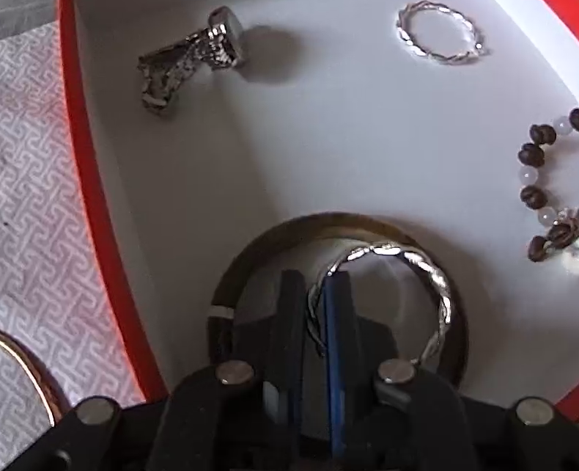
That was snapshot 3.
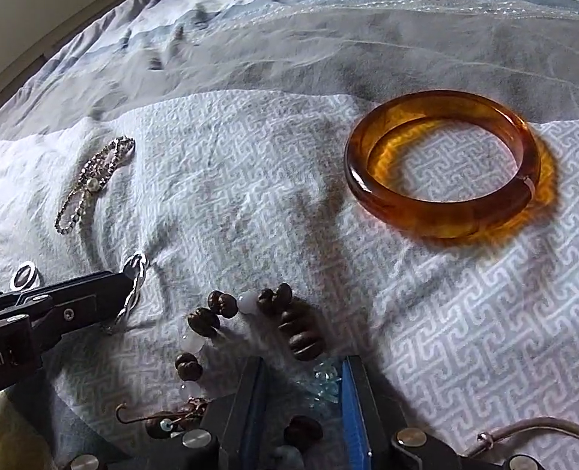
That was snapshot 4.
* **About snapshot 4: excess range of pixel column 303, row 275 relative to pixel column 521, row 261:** 2.3 cm
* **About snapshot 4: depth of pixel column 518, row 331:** 8.4 cm
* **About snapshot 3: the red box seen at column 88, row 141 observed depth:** 11.4 cm
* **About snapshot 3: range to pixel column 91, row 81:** 14.3 cm
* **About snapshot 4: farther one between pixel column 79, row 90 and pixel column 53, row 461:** pixel column 79, row 90
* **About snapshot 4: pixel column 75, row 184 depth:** 21.2 cm
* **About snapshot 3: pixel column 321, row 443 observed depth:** 11.7 cm
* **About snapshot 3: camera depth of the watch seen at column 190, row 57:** 15.8 cm
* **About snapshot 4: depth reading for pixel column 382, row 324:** 10.0 cm
